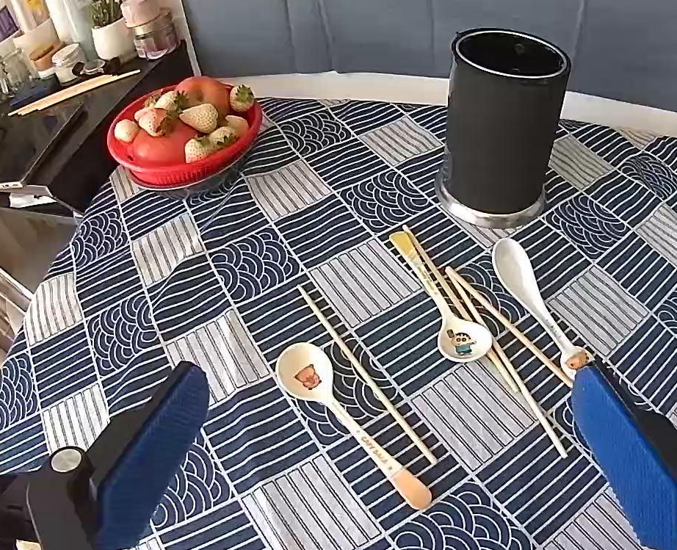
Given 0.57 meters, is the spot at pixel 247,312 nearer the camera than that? Yes
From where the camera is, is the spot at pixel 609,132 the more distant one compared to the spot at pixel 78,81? No
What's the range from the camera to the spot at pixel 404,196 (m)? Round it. 0.45
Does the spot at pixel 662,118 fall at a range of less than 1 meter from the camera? Yes
